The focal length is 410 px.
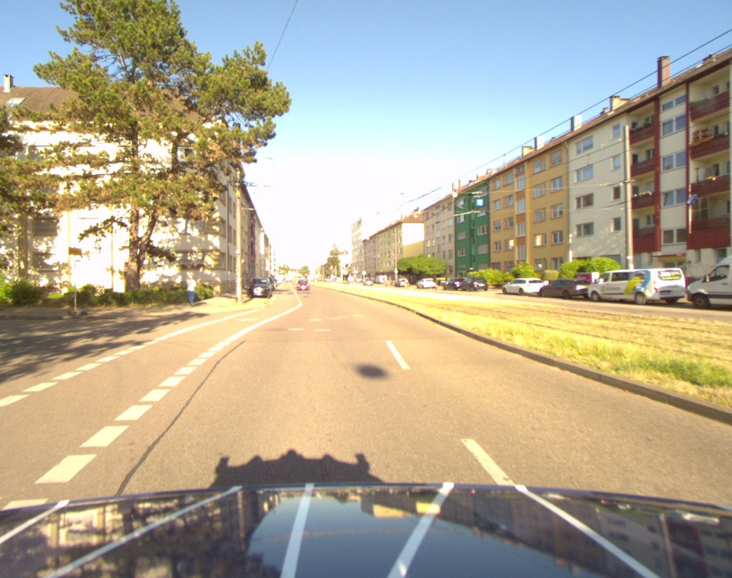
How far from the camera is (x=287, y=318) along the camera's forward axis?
16.6m

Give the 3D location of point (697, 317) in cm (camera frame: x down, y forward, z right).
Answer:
(112, 1886, 1324)

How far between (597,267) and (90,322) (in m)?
38.1

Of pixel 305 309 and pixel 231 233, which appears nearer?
pixel 305 309

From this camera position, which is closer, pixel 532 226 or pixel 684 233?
pixel 684 233

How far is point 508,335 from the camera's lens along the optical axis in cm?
1120

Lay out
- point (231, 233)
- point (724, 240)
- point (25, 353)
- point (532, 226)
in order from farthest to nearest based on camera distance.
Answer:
point (532, 226) > point (231, 233) > point (724, 240) > point (25, 353)

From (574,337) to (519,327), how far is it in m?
2.00

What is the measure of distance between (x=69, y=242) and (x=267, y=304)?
20067mm

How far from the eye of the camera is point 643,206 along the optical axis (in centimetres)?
3686

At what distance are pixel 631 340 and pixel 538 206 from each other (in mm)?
43230

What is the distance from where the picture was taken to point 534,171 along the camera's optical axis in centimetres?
5109

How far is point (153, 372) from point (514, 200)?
54.6 meters

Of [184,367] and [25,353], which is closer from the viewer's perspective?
[184,367]

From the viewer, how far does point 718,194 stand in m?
31.3

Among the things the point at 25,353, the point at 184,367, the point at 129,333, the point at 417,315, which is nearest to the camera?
the point at 184,367

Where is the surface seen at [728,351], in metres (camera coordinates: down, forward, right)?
(1.23, 9.35, 7.10)

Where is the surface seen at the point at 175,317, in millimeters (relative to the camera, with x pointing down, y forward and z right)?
(1300, 17840, -8883)

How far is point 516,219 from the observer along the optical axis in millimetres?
54717

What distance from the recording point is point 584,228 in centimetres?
4361

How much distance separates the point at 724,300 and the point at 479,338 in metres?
16.7

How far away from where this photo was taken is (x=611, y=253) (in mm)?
40283

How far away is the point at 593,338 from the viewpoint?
10943 millimetres
